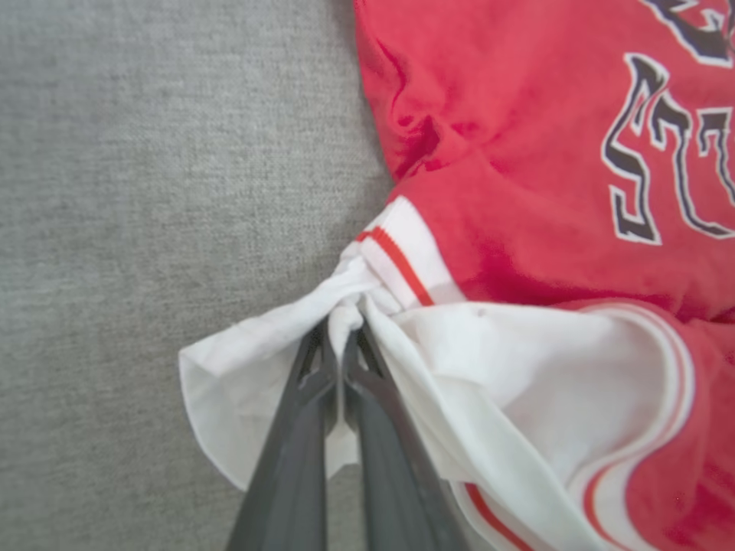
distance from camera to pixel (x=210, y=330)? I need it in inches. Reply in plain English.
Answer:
Measured from the camera, pixel (x=210, y=330) is 3.6 in away.
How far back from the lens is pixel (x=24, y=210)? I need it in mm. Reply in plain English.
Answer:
Looking through the camera, pixel (x=24, y=210) is about 77 mm away.
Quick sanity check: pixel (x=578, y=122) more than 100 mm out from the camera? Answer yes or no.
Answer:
Yes
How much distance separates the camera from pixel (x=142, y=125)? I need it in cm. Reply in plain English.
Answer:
From where the picture was taken, pixel (x=142, y=125) is about 8.4 cm away.
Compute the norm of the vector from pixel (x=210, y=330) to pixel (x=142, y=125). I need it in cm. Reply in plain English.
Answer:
Measured point to point, pixel (x=210, y=330) and pixel (x=142, y=125) are 5.2 cm apart.
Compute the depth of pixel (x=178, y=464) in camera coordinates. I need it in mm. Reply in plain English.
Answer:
The camera is separated from pixel (x=178, y=464) by 92 mm.
